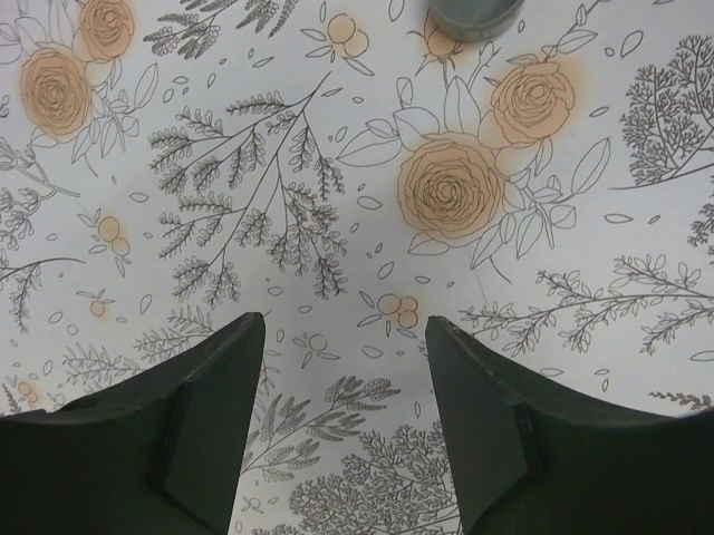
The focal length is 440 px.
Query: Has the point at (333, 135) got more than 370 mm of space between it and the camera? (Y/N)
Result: N
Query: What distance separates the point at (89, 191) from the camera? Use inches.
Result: 8.1 in
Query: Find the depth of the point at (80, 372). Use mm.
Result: 232 mm
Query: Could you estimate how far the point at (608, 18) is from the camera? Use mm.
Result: 141 mm
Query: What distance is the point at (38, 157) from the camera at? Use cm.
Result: 20.8 cm
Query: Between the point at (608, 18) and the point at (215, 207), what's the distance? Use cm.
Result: 16.1 cm
